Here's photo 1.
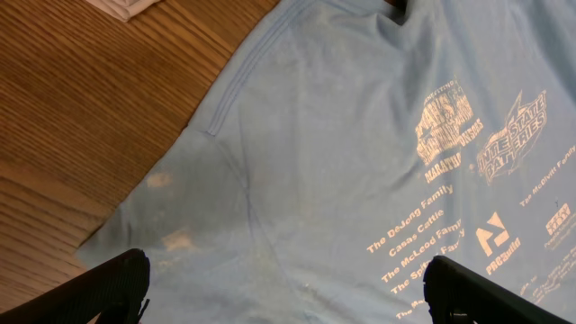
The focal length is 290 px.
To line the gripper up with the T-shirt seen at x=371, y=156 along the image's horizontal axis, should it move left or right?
right
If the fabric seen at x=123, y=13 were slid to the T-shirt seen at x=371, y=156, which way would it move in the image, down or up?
down
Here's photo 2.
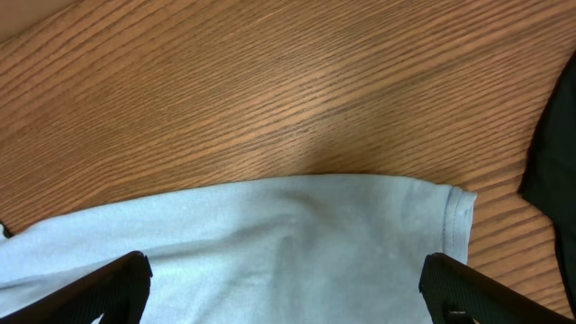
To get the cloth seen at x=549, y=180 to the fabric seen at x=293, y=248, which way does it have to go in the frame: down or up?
down
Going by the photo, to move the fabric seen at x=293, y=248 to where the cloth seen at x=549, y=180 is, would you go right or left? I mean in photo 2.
right
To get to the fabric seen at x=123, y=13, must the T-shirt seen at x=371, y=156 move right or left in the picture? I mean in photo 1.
left
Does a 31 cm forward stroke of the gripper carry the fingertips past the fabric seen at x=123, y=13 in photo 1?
yes
